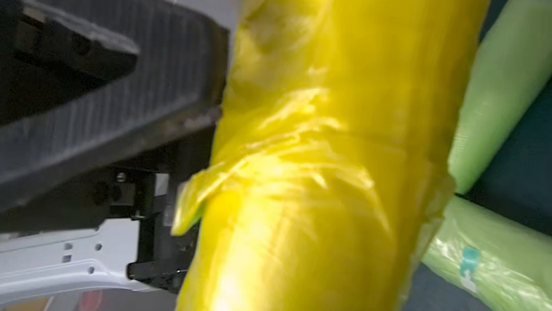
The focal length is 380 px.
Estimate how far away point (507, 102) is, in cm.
26.2
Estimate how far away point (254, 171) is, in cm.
6.3
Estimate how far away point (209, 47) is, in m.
0.061
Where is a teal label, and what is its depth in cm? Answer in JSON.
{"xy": [470, 259], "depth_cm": 24.8}
